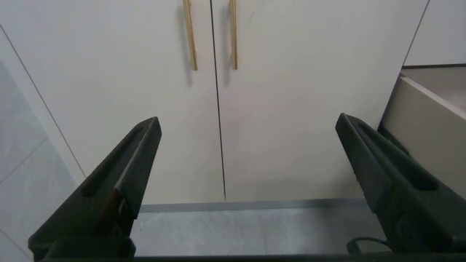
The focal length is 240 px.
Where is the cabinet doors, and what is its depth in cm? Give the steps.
Location: (292, 109)
Edge pixels: (219, 100), (387, 100)
Size in pixels = 387 - 219 = 168 px
True size ≈ 40.1 cm
Depth = focal length * true size / size in pixels = 240 * 40.1 / 168 = 57.3 cm
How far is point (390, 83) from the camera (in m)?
0.537
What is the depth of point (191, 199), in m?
0.759
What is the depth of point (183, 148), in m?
0.634
